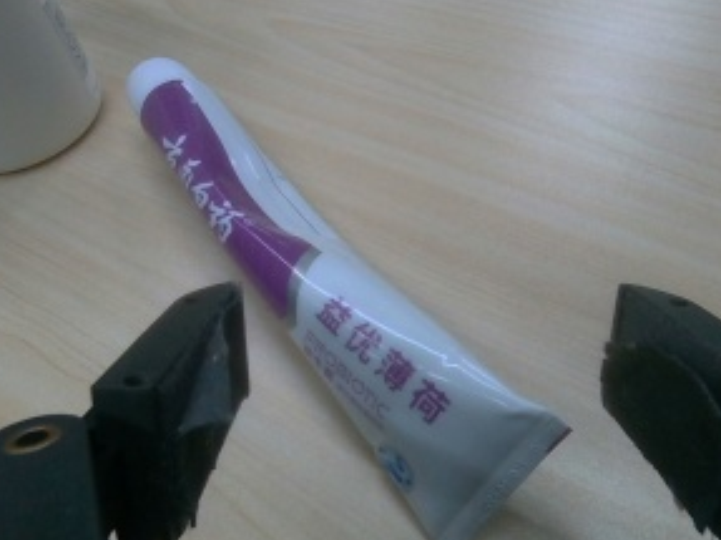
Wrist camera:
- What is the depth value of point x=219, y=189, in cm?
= 16.2
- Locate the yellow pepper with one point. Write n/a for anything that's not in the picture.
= n/a
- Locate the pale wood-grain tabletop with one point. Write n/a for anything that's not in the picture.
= x=599, y=116
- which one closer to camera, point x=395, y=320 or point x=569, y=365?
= point x=395, y=320
